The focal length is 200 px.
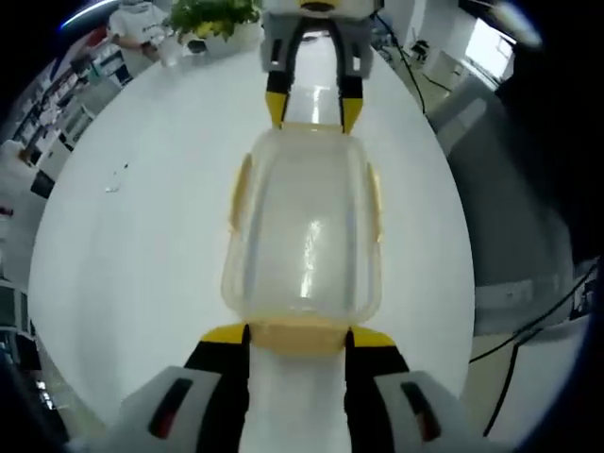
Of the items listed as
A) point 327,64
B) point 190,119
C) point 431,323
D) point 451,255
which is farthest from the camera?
point 327,64

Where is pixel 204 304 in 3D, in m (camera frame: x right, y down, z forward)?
(-0.100, 0.074, 0.184)

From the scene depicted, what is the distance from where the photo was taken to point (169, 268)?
0.644 feet

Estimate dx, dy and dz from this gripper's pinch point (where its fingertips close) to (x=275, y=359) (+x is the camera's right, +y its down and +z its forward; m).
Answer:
(-0.021, 0.072, 0.043)

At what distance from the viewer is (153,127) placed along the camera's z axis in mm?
294

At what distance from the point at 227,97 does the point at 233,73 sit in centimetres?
14.9

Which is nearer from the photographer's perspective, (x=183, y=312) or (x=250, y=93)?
(x=183, y=312)

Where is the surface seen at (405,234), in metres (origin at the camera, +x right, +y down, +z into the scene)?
(0.127, 0.000, 0.215)

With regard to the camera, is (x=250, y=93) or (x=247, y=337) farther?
(x=250, y=93)

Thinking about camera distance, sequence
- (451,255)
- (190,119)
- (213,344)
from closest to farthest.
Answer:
(213,344), (451,255), (190,119)

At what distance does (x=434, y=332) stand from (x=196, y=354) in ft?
0.780

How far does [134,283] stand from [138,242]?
0.057 meters

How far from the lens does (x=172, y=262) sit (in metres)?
0.199

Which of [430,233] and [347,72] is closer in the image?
[347,72]

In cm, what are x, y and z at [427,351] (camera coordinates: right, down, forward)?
(14.9, 13.6, 16.5)

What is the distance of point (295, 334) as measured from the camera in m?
0.109

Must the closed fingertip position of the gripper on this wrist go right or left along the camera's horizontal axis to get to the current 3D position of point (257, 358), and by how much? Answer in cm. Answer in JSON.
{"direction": "left", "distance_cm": 3.9}

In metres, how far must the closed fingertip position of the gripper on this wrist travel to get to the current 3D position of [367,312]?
0.098

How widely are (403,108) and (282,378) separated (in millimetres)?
502

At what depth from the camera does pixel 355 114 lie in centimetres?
16.1

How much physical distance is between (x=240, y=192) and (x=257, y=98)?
28.0 cm

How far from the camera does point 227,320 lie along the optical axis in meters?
0.180

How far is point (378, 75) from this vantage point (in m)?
0.378

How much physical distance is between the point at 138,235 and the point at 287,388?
266 millimetres

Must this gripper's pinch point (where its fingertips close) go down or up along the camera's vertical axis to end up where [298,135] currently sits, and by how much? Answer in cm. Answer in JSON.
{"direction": "up", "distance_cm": 15.2}

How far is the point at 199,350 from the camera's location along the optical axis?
7.2 centimetres

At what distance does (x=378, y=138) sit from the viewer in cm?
27.2
